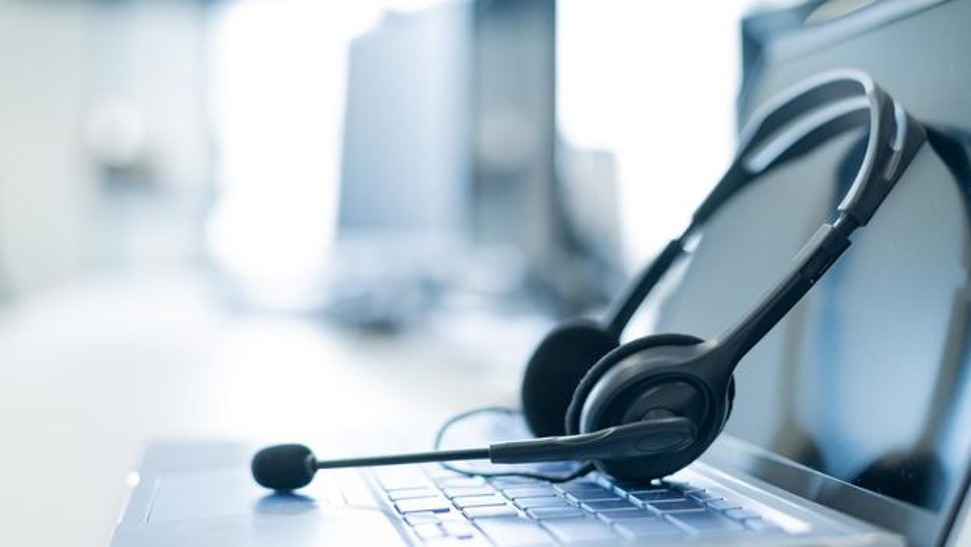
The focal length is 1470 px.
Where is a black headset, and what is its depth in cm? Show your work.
Position in the image: (675, 371)
Opposite edges: (277, 488), (918, 122)
Span in pixels = sqrt((918 - 277)**2 + (488 - 122)**2) = 738 px
Physical span ~ 23.9 cm
Depth = focal length * physical span / span in pixels = 1470 * 23.9 / 738 = 47.6 cm
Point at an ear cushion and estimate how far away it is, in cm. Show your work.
Position in the image: (612, 361)
Opposite edges: (564, 424), (687, 335)
Span in pixels = sqrt((687 - 564)**2 + (424 - 335)**2) = 152 px
Physical span ~ 5.0 cm
Depth = focal length * physical span / span in pixels = 1470 * 5.0 / 152 = 48.4 cm
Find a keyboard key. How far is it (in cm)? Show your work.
Position in the image: (704, 522)
Opposite edges: (665, 516), (742, 527)
Span in pixels = sqrt((742 - 665)**2 + (527 - 516)**2) = 78 px
Physical span ~ 2.3 cm
Depth = focal length * physical span / span in pixels = 1470 * 2.3 / 78 = 43.3 cm
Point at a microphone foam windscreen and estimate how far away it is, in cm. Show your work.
Position in the image: (283, 466)
Opposite edges: (250, 468), (312, 464)
Span in pixels = sqrt((312 - 250)**2 + (468 - 464)**2) = 62 px
Physical span ~ 2.1 cm
Depth = focal length * physical span / span in pixels = 1470 * 2.1 / 62 = 49.8 cm
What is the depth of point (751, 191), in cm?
60.0
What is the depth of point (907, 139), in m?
0.479
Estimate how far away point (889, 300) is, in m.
0.484
